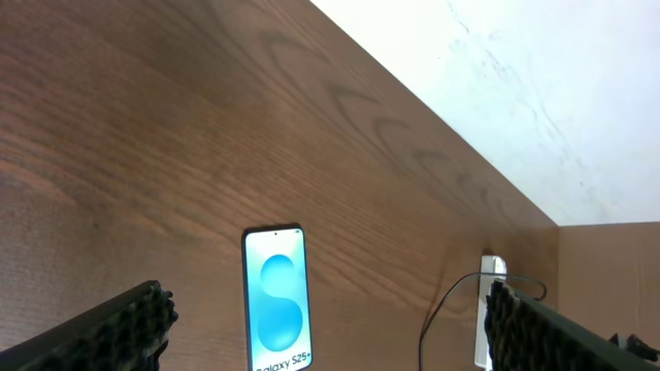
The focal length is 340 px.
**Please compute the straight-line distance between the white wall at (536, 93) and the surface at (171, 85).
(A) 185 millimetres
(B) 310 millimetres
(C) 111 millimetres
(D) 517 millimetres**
D

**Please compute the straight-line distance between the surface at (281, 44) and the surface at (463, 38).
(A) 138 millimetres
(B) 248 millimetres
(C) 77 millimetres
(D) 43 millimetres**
B

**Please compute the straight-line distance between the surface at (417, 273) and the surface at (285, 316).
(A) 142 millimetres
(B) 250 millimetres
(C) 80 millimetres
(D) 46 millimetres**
B

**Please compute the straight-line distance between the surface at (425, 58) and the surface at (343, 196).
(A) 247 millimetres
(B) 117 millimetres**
A

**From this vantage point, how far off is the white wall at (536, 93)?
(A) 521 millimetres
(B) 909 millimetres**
A

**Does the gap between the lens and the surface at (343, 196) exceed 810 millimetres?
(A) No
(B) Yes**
A

